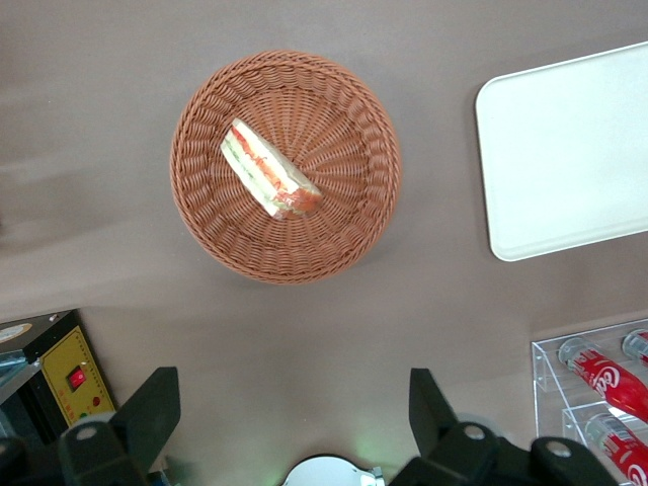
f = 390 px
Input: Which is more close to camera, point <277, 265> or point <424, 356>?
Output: Point <277, 265>.
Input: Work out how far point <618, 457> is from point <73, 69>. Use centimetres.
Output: 88.8 cm.
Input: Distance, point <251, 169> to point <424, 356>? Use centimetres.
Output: 41.3 cm.
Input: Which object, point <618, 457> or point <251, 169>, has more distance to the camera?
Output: Point <618, 457>.
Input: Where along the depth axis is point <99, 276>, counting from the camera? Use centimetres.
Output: 58.4 cm.
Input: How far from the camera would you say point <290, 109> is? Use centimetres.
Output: 51.4 cm.
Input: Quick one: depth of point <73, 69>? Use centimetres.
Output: 50.2 cm.
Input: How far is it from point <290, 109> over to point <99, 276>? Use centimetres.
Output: 37.4 cm.
